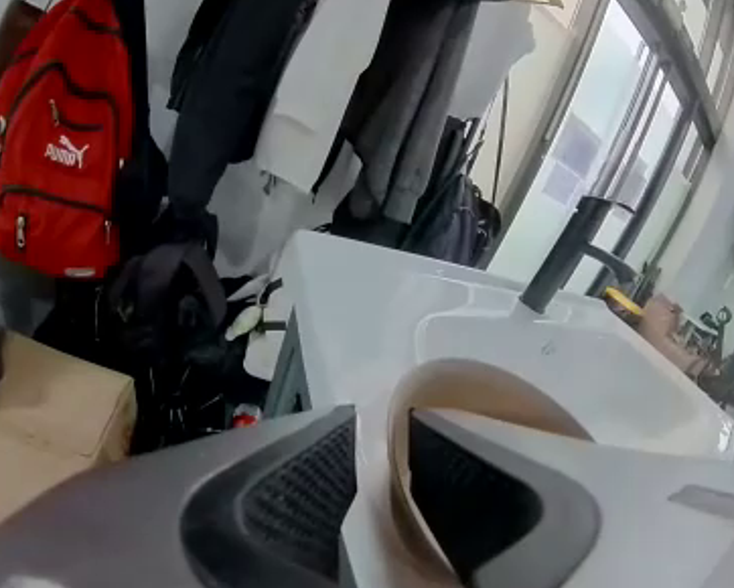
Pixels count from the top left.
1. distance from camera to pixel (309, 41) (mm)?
393 mm.
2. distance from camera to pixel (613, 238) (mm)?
2240 mm.
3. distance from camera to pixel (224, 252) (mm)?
1042 mm.
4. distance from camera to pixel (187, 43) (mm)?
454 mm.
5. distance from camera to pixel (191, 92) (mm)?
441 mm.
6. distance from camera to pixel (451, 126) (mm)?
736 mm.
